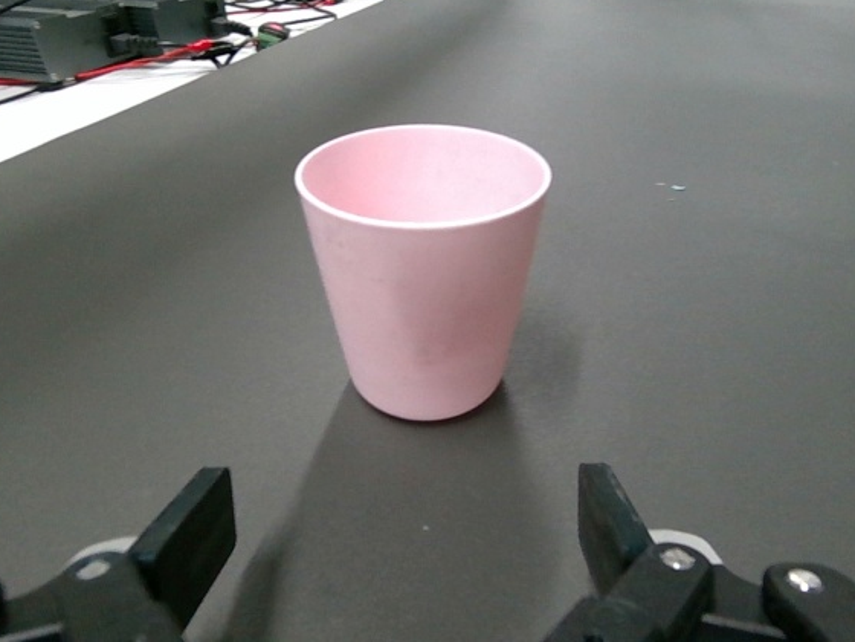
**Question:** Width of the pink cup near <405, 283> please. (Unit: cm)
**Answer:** around 6.5 cm

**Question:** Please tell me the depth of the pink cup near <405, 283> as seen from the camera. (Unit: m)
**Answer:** around 0.159 m

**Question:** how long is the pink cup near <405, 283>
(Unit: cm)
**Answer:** around 9.8 cm

